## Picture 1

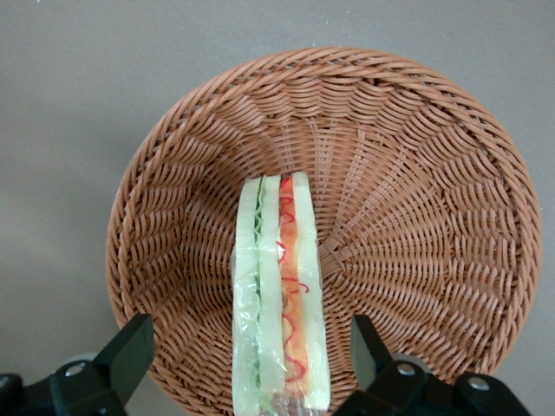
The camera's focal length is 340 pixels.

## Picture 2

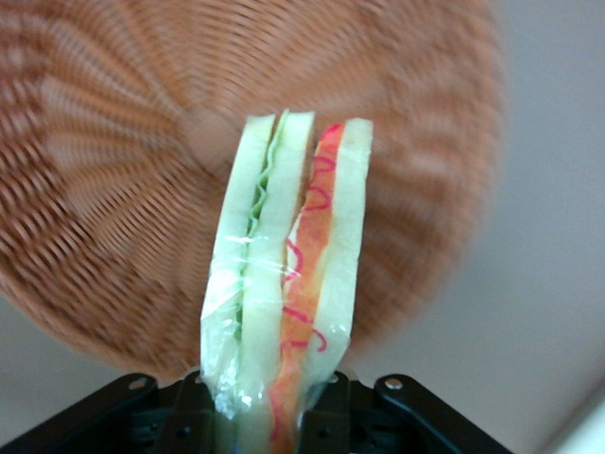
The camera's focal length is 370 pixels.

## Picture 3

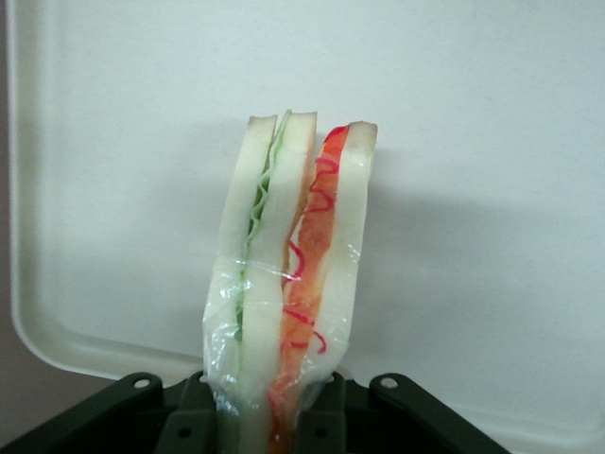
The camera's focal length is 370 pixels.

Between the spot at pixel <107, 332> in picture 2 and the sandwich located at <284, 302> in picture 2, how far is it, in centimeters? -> approx 16.9 centimeters
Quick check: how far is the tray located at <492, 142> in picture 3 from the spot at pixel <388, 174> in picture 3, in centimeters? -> 5.4 centimeters or so.
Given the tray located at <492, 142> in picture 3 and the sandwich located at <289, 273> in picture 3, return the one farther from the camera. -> It's the tray.
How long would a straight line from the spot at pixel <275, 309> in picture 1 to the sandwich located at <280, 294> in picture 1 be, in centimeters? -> About 0.9 centimeters.
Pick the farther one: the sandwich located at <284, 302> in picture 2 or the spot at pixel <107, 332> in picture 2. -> I think the spot at pixel <107, 332> in picture 2.
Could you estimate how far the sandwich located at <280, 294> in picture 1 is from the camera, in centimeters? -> About 18.6 centimeters.
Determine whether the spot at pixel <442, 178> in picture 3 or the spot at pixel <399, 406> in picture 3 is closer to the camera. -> The spot at pixel <399, 406> in picture 3.
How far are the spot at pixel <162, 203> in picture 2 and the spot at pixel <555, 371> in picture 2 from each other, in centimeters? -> About 29.6 centimeters apart.
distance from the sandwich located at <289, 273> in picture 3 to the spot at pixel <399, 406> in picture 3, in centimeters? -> I'd say 4.8 centimeters.
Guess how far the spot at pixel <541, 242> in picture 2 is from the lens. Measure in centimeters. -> That's 23.4 centimeters.
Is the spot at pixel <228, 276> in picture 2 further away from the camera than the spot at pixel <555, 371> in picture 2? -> no
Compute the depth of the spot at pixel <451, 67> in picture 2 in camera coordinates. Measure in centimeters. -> Close to 17.0 centimeters.
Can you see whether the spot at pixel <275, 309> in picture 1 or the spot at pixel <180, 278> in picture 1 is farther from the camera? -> That's the spot at pixel <180, 278> in picture 1.
